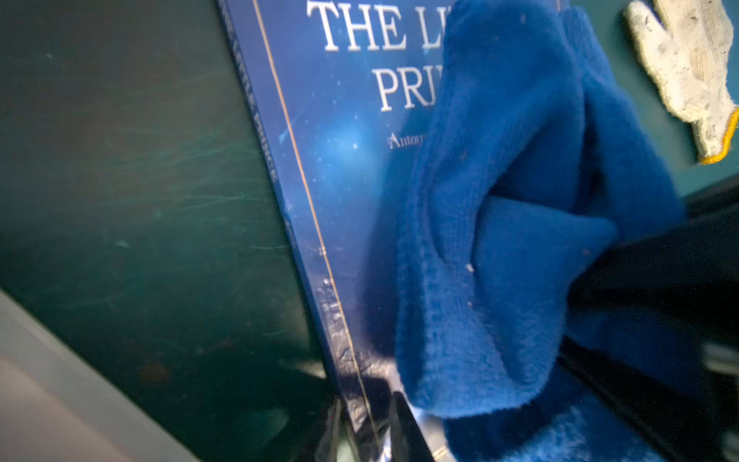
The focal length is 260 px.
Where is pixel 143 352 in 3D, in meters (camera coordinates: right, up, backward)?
(-0.061, -0.029, -0.071)

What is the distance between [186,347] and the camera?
0.075 m

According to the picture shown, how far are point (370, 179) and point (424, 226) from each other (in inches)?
1.00

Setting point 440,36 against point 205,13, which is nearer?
point 205,13

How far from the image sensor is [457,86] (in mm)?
93

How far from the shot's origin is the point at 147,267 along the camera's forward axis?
0.232ft

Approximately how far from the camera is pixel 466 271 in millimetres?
82

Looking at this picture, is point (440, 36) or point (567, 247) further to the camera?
point (440, 36)

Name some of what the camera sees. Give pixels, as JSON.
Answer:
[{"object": "white glove", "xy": [688, 68]}]

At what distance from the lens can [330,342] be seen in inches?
3.42

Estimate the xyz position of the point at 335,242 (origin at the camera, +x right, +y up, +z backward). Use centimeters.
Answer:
(-1.1, -0.1, -8.7)

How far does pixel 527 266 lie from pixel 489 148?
0.119 feet

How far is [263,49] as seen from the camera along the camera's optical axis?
0.255ft

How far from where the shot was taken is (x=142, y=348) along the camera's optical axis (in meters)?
0.071

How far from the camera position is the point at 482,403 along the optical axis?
7.4 cm

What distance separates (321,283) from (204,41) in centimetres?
7.5

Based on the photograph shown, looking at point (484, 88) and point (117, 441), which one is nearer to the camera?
point (117, 441)
